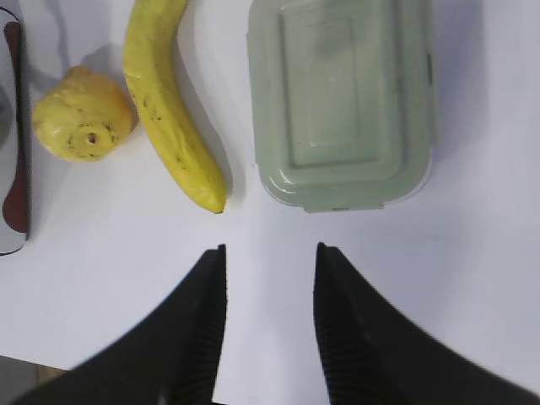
Give me the direct distance from the fruit at (x=83, y=126) to the lunch box at (x=342, y=101).
A: 0.101 metres
B: 0.818 metres
C: 0.407 metres
D: 0.203 metres
Answer: D
what is distance of the lunch box to the camera
A: 0.237 metres
B: 0.116 metres
Answer: A
Is the fruit more than 0.2 metres wide, edge to edge?
A: Yes
B: No
Answer: B
